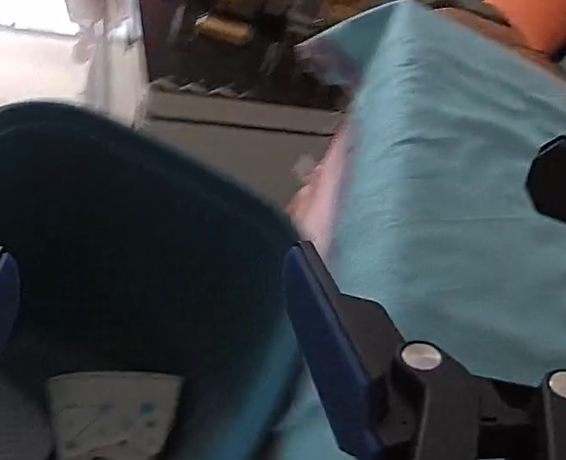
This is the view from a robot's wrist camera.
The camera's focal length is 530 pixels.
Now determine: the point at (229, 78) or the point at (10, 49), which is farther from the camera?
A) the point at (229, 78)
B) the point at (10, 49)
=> B
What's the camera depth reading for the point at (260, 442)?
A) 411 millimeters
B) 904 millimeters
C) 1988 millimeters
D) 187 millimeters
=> D
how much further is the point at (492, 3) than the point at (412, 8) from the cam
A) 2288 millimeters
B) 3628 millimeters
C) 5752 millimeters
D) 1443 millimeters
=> D
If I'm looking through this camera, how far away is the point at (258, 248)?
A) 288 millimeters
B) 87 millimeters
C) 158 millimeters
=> A
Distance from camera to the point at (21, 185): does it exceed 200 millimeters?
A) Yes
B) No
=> A
